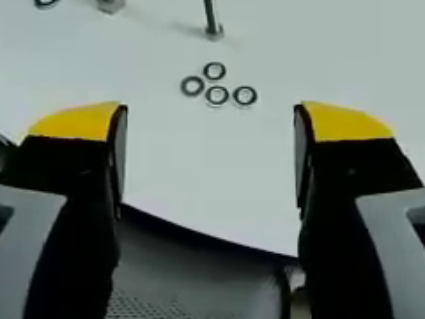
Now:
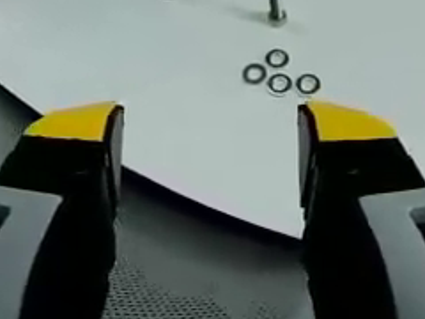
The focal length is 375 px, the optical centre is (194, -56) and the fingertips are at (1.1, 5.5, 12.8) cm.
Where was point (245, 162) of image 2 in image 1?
[190, 171]
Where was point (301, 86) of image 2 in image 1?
[238, 97]
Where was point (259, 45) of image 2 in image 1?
[196, 58]
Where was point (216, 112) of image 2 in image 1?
[157, 123]
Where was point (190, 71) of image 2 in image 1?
[130, 84]
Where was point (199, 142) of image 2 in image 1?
[141, 153]
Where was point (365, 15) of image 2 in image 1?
[302, 28]
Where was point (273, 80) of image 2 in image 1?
[211, 92]
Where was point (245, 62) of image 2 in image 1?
[183, 75]
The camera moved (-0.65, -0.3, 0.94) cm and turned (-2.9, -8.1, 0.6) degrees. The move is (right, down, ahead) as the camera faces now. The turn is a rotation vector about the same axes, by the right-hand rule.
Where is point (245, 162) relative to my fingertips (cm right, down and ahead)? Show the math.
Match in image 1: (190, 171)
Lens distortion: too large to triangulate
Depth ≈ 23.2 cm
Right of the camera ≈ 3.6 cm
Down from the camera ≈ 15.4 cm
Offset = (right, down, depth) - fingertips = (3.6, 15.4, 23.2) - (1.1, 5.5, 12.8) = (2.5, 9.9, 10.4) cm
Between the fingers? no
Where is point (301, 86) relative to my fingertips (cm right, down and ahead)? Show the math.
Match in image 1: (238, 97)
Lens distortion: too large to triangulate
Depth ≈ 26.6 cm
Right of the camera ≈ 8.2 cm
Down from the camera ≈ 10.9 cm
Offset = (right, down, depth) - fingertips = (8.2, 10.9, 26.6) - (1.1, 5.5, 12.8) = (7.1, 5.4, 13.8) cm
Between the fingers? no
